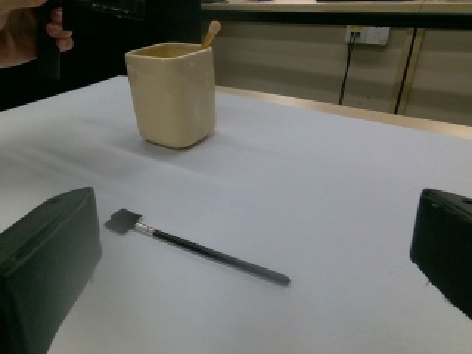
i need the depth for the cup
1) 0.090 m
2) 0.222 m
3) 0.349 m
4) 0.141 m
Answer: 3
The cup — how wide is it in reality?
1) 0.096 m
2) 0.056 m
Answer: 1
